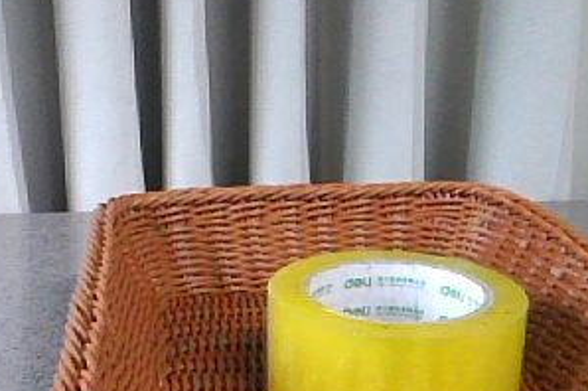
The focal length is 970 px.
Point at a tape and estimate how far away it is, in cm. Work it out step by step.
Location: (391, 346)
Edge pixels: (267, 349), (521, 349)
Apparent size = 521 − 267 = 254 px
Actual size ≈ 10.5 cm
Depth = focal length × actual size ÷ apparent size = 970 × 10.5 ÷ 254 = 40.1 cm
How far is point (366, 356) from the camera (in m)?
0.374
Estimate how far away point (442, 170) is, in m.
0.798
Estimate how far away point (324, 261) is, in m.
0.452
